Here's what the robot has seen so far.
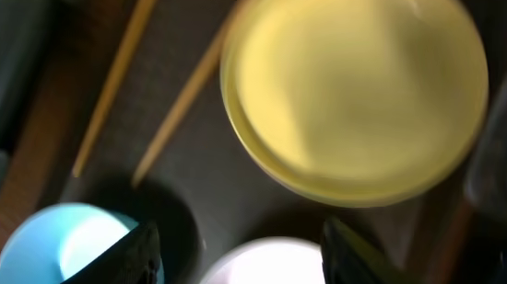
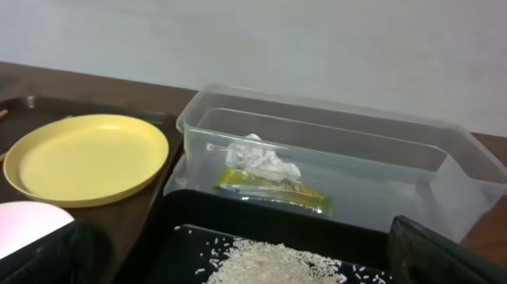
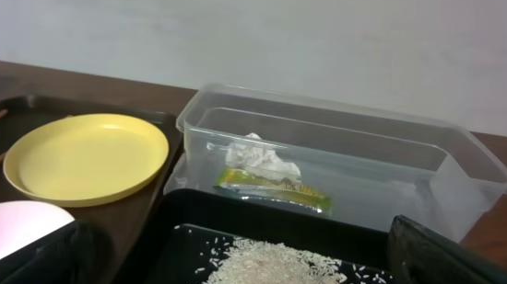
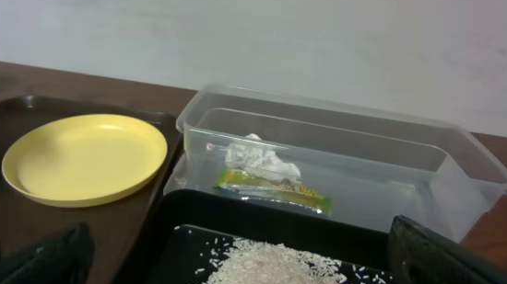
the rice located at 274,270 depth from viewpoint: 10.9 inches.
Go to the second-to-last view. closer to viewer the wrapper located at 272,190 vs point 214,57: The wrapper located at 272,190.
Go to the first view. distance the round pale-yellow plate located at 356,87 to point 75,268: 10.6 inches.
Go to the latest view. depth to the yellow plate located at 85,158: 14.4 inches.
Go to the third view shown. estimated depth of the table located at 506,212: 15.8 inches.
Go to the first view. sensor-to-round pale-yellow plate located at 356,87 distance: 9.3 inches.
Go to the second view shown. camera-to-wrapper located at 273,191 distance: 13.7 inches.
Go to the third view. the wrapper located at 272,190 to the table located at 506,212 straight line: 12.1 inches.
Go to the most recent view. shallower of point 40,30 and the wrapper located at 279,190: The wrapper located at 279,190.
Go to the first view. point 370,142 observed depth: 9.1 inches.
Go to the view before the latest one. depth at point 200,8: 21.1 inches.
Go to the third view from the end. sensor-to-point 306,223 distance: 11.4 inches.
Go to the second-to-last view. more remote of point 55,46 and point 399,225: Point 55,46.
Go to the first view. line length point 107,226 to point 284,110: 6.6 inches.
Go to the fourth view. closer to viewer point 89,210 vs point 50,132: Point 89,210.
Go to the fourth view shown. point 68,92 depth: 20.8 inches.
